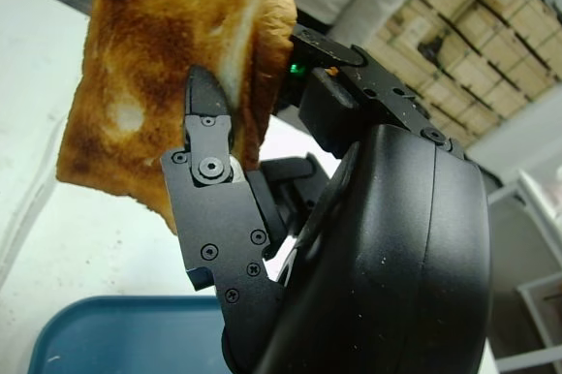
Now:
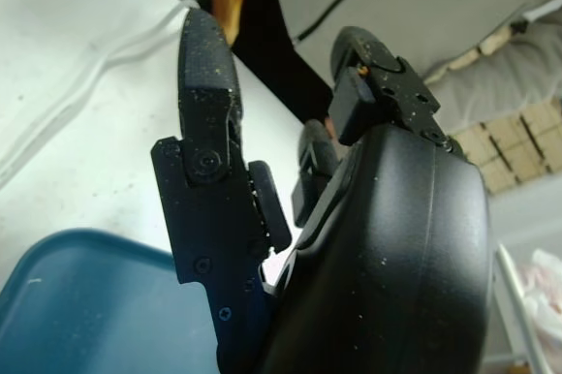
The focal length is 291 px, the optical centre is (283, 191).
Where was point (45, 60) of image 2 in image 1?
[9, 149]
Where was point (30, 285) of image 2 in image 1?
[50, 363]
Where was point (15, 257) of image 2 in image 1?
[31, 342]
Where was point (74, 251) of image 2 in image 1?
[81, 321]
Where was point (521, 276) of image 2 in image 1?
[550, 197]
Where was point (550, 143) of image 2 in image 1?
[553, 52]
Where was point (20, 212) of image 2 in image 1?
[25, 300]
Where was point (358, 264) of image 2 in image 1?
on the gripper
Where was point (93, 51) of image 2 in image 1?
[52, 123]
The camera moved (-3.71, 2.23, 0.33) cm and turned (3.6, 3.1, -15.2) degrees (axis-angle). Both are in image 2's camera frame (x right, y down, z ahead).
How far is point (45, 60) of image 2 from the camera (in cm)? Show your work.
Same point in image 1: (9, 149)
Lens distortion: small
Corrected for the turn = (9, 149) rotated by (-3.6, -3.1, 15.2) degrees = (2, 91)
Parallax in x = 2 - 45 = -43 px
Pixels from centre = 2 - 283 = -281 px
Depth = (focal length * move right - pixels from centre * move ahead) / parallax = (291 * (-3.71) - (-281) * 0.33) / (-43) = (-1079.61 - (-92.73)) / (-43) = -986.88 / (-43) = 23.0 cm
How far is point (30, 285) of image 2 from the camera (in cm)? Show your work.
Same point in image 1: (50, 363)
Lens distortion: small
Corrected for the turn = (50, 363) rotated by (-3.6, -3.1, 15.2) degrees = (-29, 322)
Parallax in x = -29 - 30 = -59 px
Pixels from centre = -29 - 283 = -312 px
Depth = (focal length * move right - pixels from centre * move ahead) / parallax = (291 * (-3.71) - (-312) * 0.33) / (-59) = (-1079.61 - (-102.96)) / (-59) = -976.65 / (-59) = 16.6 cm
